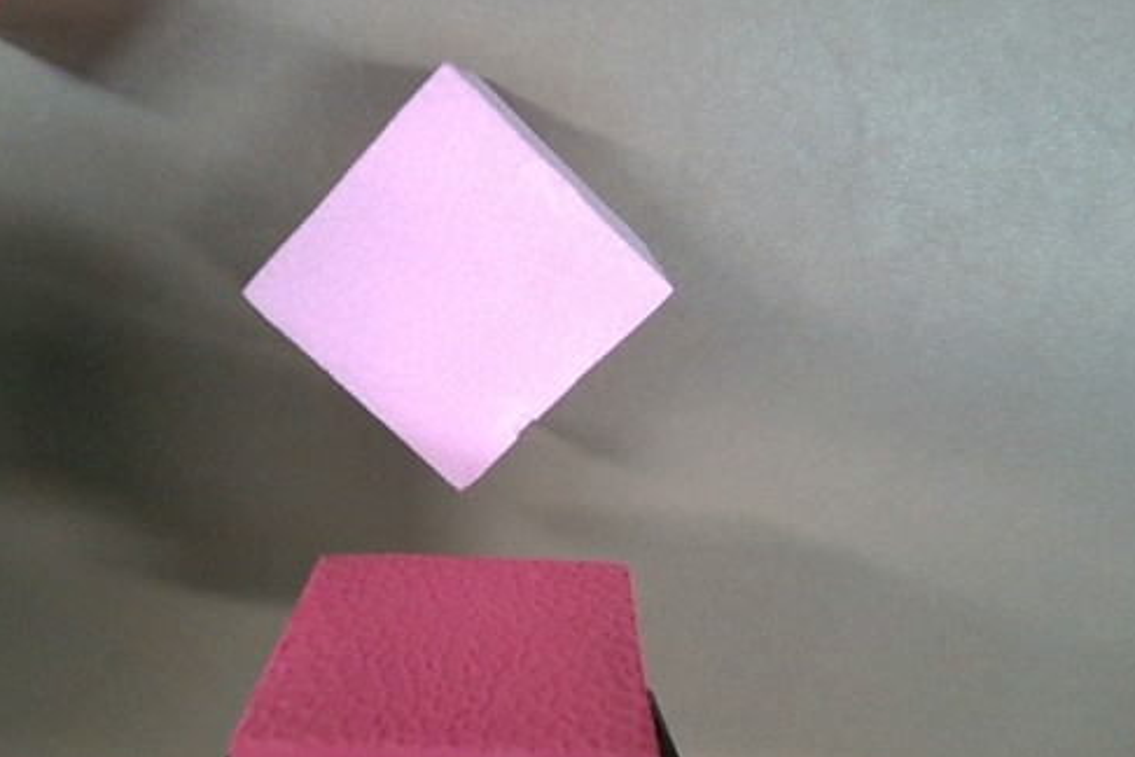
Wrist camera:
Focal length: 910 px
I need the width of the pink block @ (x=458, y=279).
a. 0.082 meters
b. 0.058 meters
b

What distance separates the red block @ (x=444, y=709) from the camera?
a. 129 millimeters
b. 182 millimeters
a

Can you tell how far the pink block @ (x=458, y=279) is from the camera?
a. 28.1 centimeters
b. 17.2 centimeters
b

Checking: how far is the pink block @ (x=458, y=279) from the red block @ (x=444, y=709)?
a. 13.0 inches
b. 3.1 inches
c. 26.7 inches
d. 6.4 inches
b

